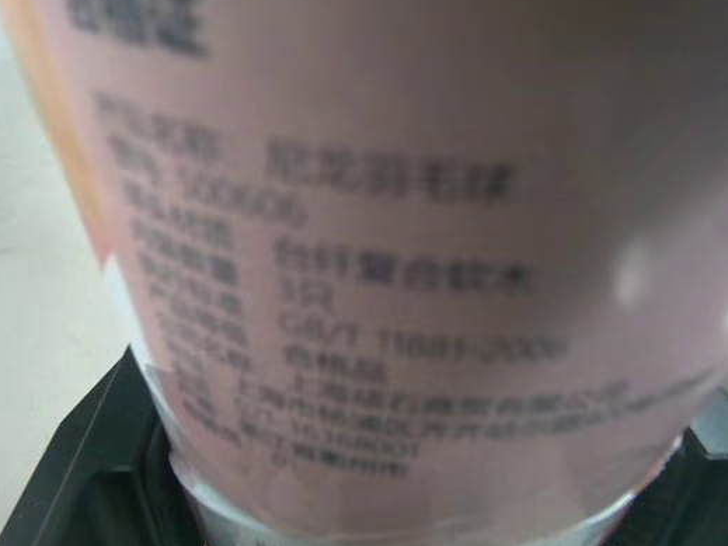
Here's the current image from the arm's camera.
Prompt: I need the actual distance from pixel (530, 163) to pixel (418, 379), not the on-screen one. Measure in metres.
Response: 0.022 m

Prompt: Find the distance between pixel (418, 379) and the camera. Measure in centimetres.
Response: 5.1 cm

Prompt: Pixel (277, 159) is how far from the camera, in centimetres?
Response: 4.2 cm

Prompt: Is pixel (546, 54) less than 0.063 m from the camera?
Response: Yep

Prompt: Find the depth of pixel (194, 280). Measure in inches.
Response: 2.0 in

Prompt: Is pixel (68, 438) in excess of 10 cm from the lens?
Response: Nope

